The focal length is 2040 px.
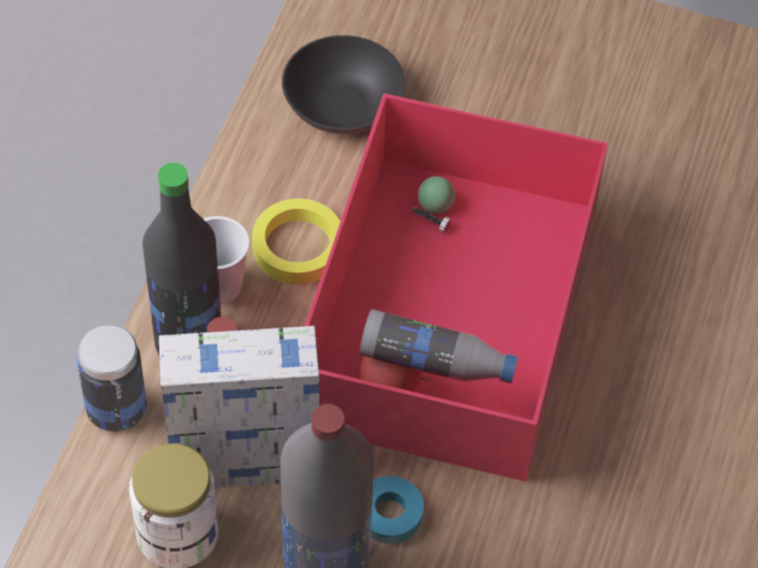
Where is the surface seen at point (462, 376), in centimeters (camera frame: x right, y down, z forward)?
(8.7, 9.7, 212.8)

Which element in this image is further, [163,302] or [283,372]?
[163,302]

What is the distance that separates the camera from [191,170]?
11.435ft

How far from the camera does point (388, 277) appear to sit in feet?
7.589

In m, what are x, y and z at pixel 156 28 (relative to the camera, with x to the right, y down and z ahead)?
(-0.400, -0.460, 3.665)

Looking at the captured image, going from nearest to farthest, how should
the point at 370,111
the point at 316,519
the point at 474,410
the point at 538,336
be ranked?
the point at 316,519, the point at 474,410, the point at 538,336, the point at 370,111

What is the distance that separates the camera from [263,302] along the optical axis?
90.27 inches

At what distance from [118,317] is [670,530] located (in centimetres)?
139.3

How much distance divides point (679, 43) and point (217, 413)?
2.774ft

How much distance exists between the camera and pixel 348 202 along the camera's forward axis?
2.226 metres

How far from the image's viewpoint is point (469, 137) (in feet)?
7.652

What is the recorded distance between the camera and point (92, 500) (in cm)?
214.6

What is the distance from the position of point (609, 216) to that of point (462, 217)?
0.172 metres

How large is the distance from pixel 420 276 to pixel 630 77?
15.73 inches

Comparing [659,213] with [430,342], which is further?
[659,213]

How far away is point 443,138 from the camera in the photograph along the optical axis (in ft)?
7.697

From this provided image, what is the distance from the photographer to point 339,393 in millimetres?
2124
